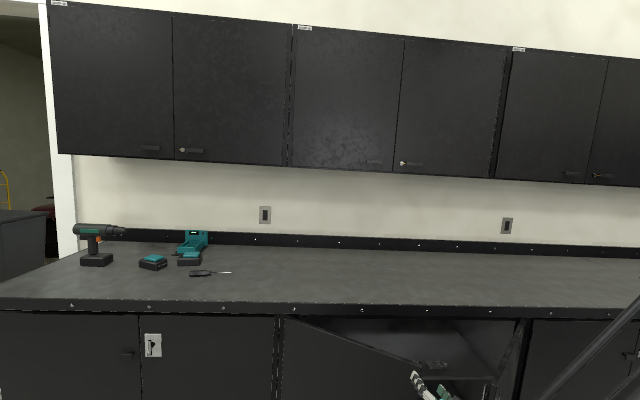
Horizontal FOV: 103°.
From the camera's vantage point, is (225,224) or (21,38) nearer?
(225,224)

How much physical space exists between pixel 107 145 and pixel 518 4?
2.606 meters

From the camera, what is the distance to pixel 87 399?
1.097 meters

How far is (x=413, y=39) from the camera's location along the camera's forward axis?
134.8 cm

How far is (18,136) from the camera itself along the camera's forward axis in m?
4.595

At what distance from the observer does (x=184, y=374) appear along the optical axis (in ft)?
3.649

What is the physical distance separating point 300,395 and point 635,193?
2.743 m

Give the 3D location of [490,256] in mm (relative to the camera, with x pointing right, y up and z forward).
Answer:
(1224, -405, 1846)

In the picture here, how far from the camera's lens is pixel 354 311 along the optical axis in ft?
3.617

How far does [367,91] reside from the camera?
4.433 ft

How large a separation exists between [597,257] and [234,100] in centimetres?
280.6

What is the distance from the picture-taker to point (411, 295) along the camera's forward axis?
120.4 centimetres

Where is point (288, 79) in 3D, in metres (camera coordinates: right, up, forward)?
(-0.163, 0.624, 1.332)

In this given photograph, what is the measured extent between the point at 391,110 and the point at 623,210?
2.078m

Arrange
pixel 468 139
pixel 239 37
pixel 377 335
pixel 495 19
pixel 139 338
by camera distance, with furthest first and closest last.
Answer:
1. pixel 495 19
2. pixel 377 335
3. pixel 468 139
4. pixel 239 37
5. pixel 139 338

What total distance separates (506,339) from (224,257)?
5.114 ft

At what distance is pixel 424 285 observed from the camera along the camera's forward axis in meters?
1.317

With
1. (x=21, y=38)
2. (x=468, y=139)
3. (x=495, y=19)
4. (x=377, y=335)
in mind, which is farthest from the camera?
(x=21, y=38)

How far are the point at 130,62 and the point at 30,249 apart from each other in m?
2.813

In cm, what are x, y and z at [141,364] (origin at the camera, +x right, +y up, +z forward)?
(-75.8, -69.9, 109.3)

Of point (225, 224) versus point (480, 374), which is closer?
point (480, 374)

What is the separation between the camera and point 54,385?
1.078 meters
